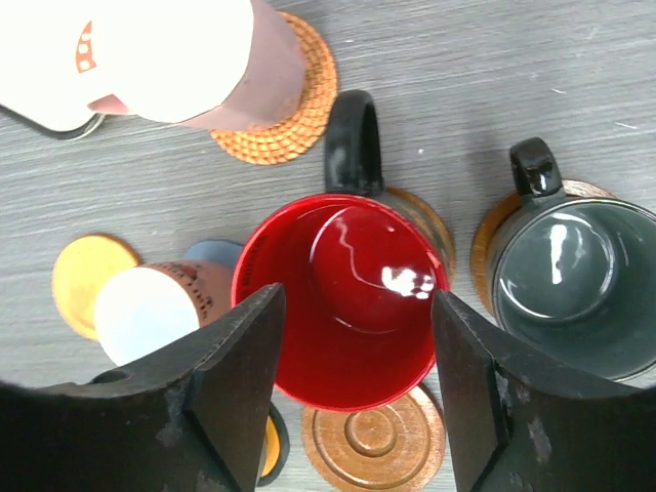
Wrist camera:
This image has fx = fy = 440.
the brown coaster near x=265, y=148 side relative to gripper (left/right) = Left.
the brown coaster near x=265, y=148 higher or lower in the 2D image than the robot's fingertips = Higher.
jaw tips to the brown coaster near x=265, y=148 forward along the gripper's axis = 7.0 in.
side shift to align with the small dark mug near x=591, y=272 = 5.8 in to the right.
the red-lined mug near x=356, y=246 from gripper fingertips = 5.9 in.
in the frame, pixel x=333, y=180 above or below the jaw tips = Above.
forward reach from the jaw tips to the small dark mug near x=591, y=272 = 3.3 in.
